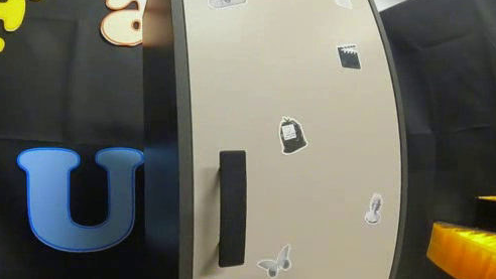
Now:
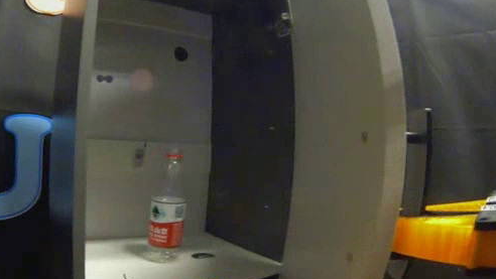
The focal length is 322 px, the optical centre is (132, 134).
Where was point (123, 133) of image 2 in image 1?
hidden
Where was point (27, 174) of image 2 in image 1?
[120, 206]
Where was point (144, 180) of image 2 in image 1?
hidden
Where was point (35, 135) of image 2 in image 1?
[127, 167]
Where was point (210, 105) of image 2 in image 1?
hidden
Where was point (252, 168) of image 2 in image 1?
hidden
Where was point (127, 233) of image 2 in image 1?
hidden
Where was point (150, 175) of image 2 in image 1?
hidden
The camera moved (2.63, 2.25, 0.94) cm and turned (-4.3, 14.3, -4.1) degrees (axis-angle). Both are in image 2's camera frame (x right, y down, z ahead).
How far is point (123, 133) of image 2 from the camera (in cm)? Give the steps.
Same point in image 1: hidden, so can't triangulate
Depth ≈ 70.2 cm
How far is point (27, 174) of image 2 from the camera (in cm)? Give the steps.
Same point in image 1: (120, 206)
Lens distortion: too large to triangulate
Depth ≈ 76.6 cm
